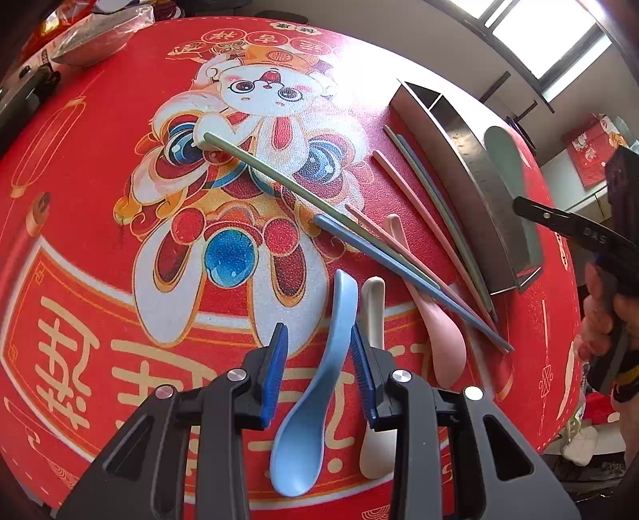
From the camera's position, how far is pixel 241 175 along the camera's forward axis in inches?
6.69

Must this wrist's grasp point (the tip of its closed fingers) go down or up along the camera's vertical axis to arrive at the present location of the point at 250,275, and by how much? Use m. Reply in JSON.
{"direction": "up", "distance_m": 0.029}

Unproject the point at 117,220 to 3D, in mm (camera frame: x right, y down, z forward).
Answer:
(-144, -33, 131)

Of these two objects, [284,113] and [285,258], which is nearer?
[285,258]

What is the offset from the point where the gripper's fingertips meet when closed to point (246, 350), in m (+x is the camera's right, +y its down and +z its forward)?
(-0.042, 0.015, 0.005)

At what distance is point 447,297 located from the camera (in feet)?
0.58

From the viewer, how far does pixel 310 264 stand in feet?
0.54

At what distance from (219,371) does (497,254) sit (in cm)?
24.9

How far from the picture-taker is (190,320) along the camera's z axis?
13.1 cm

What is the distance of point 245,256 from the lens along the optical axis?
6.03 inches

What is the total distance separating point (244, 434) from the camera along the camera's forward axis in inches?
4.66

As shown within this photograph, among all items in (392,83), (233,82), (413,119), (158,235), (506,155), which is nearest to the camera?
(158,235)

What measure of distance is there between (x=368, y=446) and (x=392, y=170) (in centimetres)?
22.3

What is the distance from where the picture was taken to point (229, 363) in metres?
0.13

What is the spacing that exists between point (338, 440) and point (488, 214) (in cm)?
22.7

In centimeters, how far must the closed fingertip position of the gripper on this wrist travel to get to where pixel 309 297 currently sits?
3.1

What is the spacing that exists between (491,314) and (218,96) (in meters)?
0.35

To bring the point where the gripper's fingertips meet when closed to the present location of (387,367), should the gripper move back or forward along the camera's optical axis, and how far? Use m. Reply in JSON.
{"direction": "back", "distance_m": 0.044}

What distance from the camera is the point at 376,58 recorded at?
12.71 inches

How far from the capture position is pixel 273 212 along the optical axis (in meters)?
0.17

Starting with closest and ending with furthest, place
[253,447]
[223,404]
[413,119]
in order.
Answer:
[223,404] < [253,447] < [413,119]

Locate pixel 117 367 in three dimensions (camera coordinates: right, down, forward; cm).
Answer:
(-12.5, 6.3, 10.6)

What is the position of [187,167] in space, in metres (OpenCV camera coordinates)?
(-0.100, -0.075, 0.159)

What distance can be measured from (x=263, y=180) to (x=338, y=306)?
0.351 ft

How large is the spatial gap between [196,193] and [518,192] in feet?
0.97

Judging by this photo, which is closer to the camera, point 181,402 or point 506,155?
point 181,402

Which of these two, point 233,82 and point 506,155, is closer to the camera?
point 506,155
